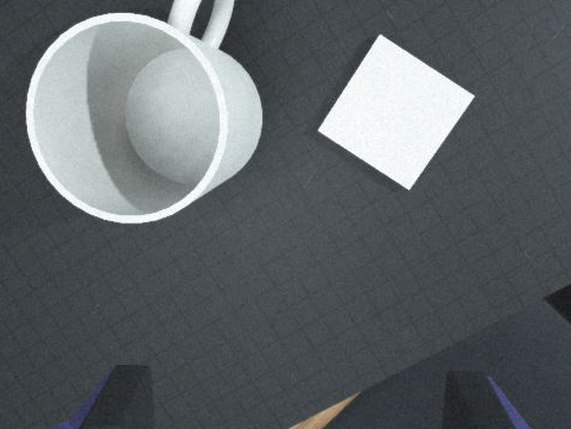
### Please determine how far apart the tile @ (x=395, y=112) and the spot at pixel (x=219, y=339) are. (Unit: centimeters) Answer in a sentence.
From the tile @ (x=395, y=112) to the spot at pixel (x=219, y=339) it is 18cm.

### Depth to the mug @ (x=145, y=107), please. (Unit: centimeters) Answer in a sentence.
From the viewpoint of this photo, the mug @ (x=145, y=107) is 34cm away.

### How far into the scene is the tile @ (x=395, y=112), counting from the camera, in centimeters? Tell me briefly.
The camera depth at the tile @ (x=395, y=112) is 32cm.

### Does the spot at pixel (x=219, y=339) sit beyond the 20cm mark from the camera?
yes

### What's the z-distance of the spot at pixel (x=407, y=221) from the camera, in centimeters? Tell me briefly.
The spot at pixel (x=407, y=221) is at a depth of 34cm.

### distance camera the spot at pixel (x=215, y=145)
(Unit: centimeters) Answer in a sentence.
From where the picture was taken, the spot at pixel (x=215, y=145) is about 34cm away.

